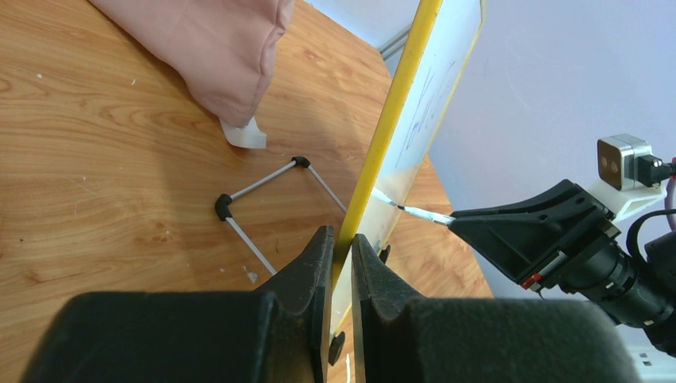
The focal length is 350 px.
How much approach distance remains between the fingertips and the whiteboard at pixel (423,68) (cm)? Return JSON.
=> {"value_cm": 2.8}
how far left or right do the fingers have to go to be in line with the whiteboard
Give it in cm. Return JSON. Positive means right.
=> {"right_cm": 2.8}
